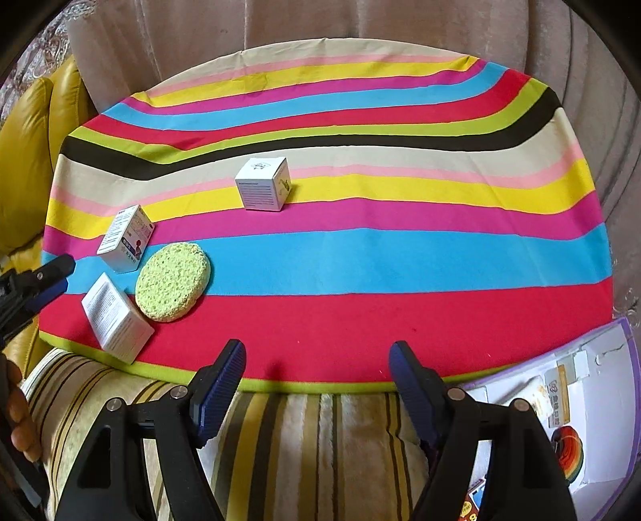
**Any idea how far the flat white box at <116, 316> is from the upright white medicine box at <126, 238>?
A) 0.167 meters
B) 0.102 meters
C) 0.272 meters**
B

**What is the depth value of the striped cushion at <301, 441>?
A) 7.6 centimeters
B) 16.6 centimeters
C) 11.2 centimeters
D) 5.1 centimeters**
C

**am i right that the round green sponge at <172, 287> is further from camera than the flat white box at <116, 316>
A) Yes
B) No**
A

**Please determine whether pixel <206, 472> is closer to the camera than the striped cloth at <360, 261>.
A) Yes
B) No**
A

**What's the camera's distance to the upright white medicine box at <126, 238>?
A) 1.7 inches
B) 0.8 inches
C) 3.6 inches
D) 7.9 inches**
D

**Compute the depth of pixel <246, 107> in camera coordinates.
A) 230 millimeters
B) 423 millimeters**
B

